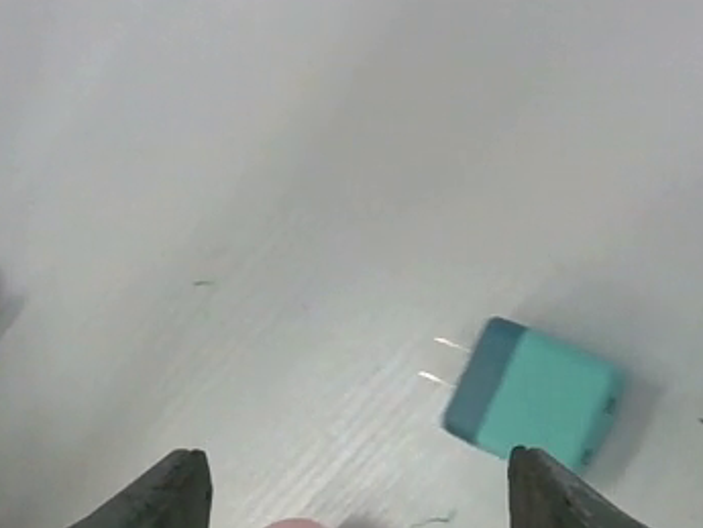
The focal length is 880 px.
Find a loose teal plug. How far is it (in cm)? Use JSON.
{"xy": [534, 394], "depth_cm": 27.2}
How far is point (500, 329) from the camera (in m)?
0.282
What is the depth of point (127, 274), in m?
0.377
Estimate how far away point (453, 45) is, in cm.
33.3
